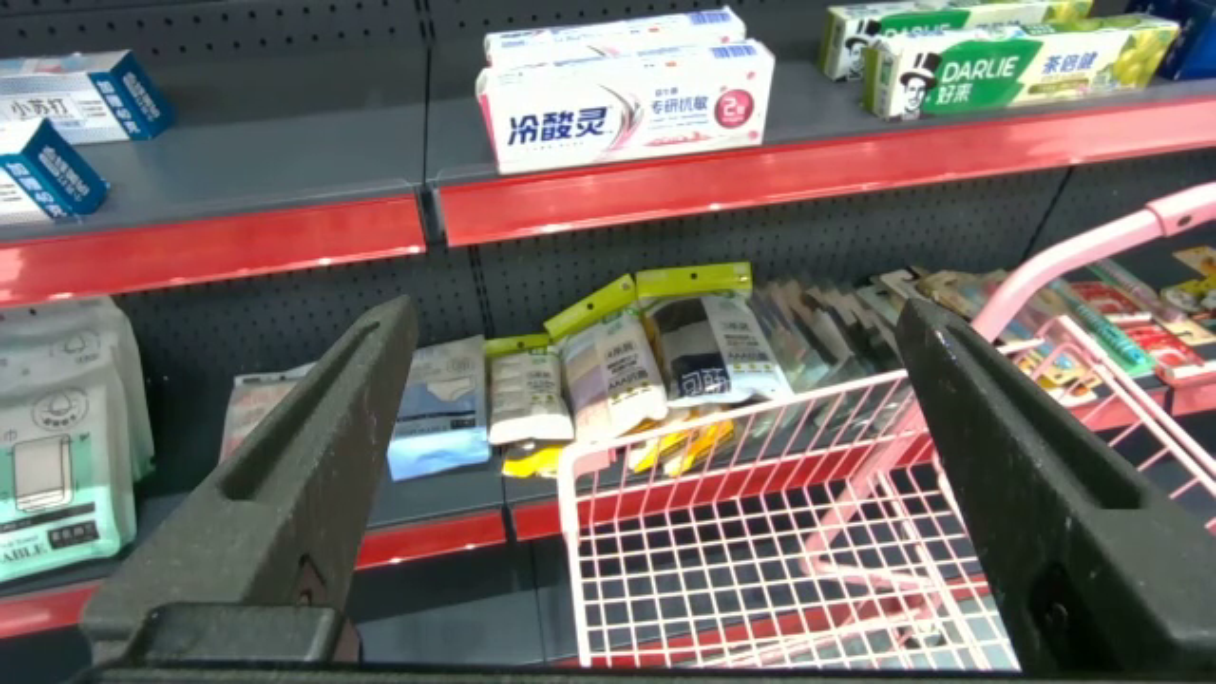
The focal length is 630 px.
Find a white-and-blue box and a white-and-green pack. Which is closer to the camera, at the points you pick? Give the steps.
White-and-blue box: pixel (52, 189), depth ≈ 38.1 cm
White-and-green pack: pixel (943, 73), depth ≈ 46.1 cm
Comparison: 38.1 < 46.1
Closer: white-and-blue box
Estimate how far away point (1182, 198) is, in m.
0.525
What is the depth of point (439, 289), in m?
0.834
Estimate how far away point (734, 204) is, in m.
0.454
